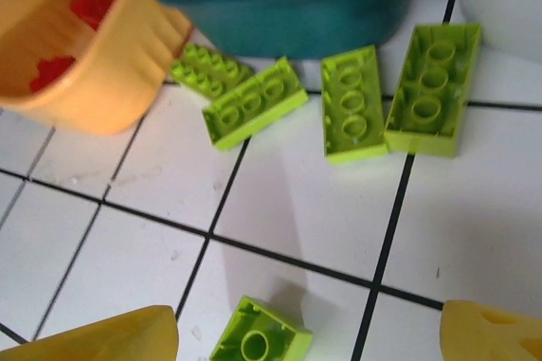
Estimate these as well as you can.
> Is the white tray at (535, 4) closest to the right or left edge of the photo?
Right.
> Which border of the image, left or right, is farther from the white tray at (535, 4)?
Left.
